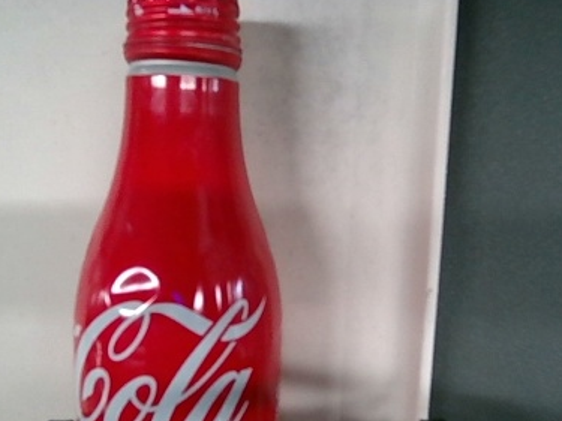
- Along the camera's optical axis, how much farther is the spot at column 402, row 402 than the spot at column 164, row 346? (Unit: centimetres)
- 5.5 cm
- Work out how far the coke bottle near column 177, row 336 is from the spot at column 269, row 306. (Unit: centimetres)
- 2.5 cm
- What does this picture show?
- It shows a shiny red Coca-Cola bottle with white lettering against a pale panel, with a dark grey area to the right.
- Which is closer: the spot at column 77, row 186, the spot at column 269, row 306?
- the spot at column 269, row 306
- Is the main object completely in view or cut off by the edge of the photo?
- It is cut off at the bottom edge of the photo.
- distance from camera to the coke bottle near column 177, row 336? (Unit: centimetres)
- 12.5 cm
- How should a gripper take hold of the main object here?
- Gently around its body, without squeezing hard.
